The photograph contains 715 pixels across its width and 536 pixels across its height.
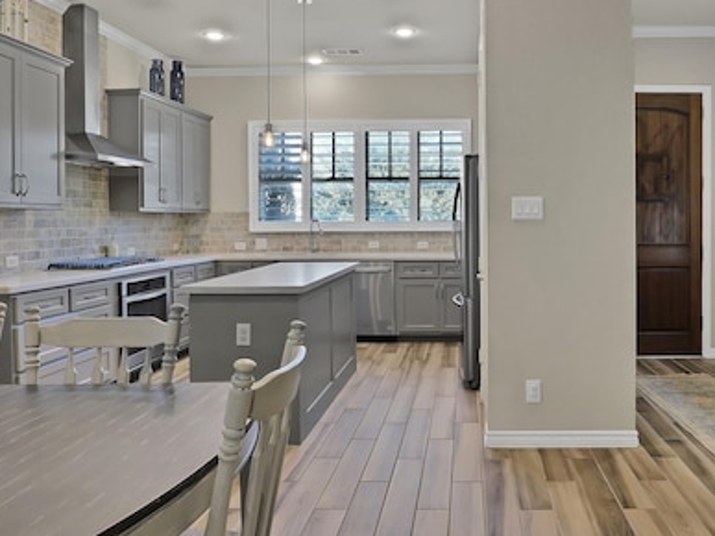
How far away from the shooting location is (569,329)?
3431 mm

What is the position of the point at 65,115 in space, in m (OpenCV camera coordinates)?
(-2.10, -1.12, 5.11)

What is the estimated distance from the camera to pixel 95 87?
17.4ft

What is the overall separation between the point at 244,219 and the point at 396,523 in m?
5.10

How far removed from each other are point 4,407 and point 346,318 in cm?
338

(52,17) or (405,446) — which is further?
(52,17)

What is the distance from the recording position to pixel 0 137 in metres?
4.27

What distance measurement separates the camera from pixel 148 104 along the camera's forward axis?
19.6 feet

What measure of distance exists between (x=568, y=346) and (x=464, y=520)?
120 cm

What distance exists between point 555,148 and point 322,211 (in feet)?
13.4

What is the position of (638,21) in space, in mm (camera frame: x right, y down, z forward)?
(2276, -2004, 5043)

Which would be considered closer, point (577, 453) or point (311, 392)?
point (577, 453)

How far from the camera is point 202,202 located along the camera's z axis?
7111 millimetres

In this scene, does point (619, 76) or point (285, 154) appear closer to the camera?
point (619, 76)

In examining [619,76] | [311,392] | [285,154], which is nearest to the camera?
[619,76]

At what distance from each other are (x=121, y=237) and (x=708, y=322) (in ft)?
17.2

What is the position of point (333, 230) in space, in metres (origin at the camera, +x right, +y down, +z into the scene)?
(-0.24, -0.41, 7.17)

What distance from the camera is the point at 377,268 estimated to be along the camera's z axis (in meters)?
6.59

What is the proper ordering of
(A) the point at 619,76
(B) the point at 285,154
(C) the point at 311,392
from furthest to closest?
(B) the point at 285,154
(C) the point at 311,392
(A) the point at 619,76

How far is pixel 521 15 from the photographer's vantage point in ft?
11.0

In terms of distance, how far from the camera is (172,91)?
21.8ft

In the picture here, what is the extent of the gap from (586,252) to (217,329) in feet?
6.66

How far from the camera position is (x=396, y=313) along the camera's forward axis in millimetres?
6612
